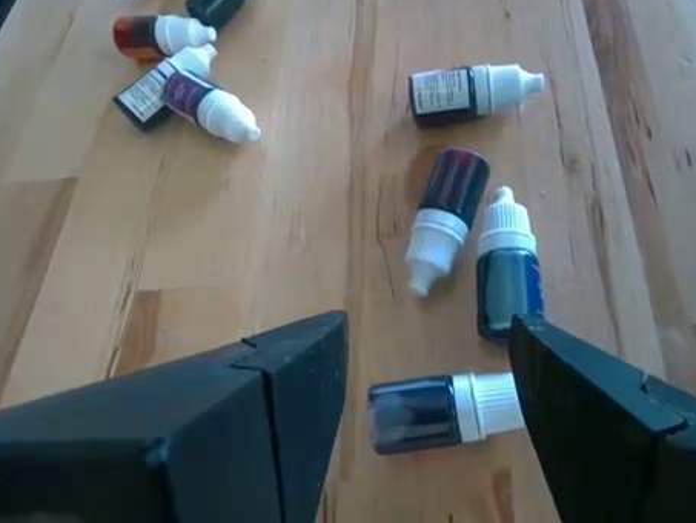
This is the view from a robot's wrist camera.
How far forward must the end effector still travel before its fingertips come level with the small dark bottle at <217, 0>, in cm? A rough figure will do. 17
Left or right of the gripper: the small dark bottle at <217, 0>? left
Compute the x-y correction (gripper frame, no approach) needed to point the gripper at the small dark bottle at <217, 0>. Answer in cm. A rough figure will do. 9 left and 8 up
